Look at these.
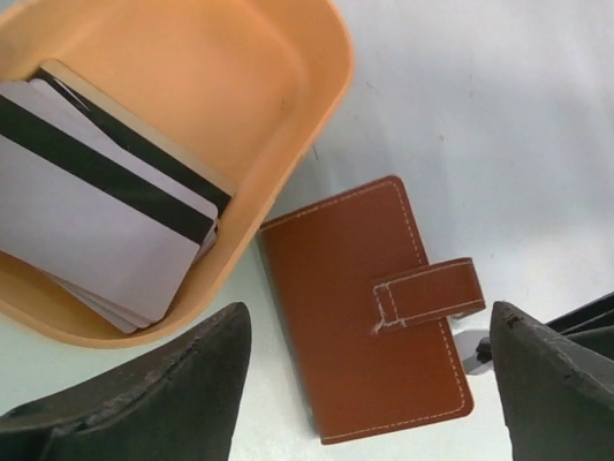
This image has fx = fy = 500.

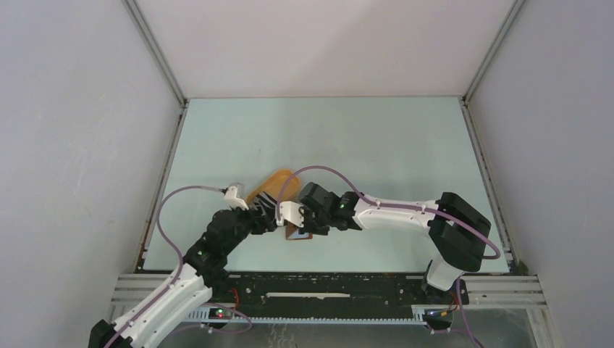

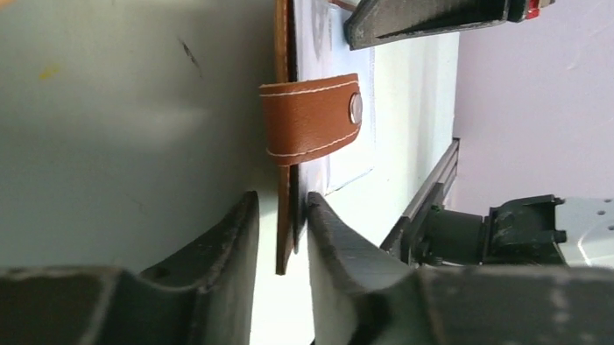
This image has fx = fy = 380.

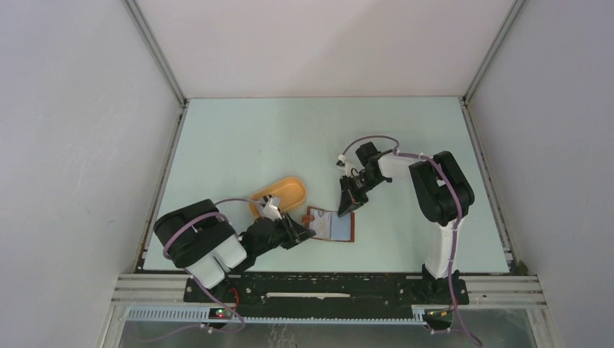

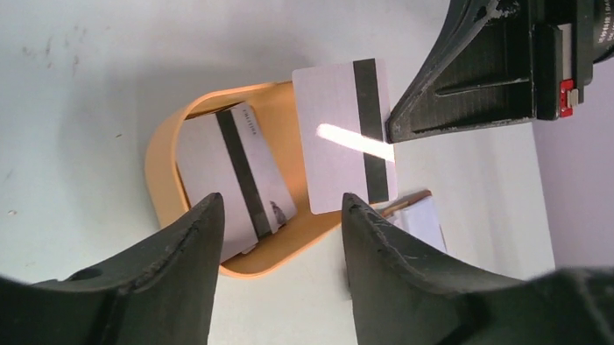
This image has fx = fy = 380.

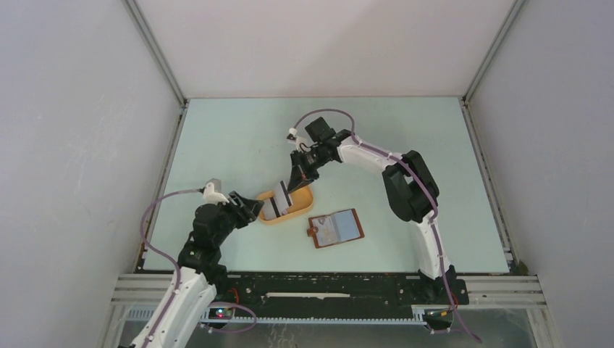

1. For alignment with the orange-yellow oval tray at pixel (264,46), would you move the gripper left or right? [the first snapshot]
left
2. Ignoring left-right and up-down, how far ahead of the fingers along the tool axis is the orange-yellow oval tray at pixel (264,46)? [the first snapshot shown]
163 mm
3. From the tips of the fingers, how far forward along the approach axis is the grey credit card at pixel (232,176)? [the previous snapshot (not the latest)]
57 mm
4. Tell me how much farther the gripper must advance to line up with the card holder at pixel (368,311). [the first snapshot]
34 mm
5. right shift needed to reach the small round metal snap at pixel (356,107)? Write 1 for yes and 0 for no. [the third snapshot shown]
1
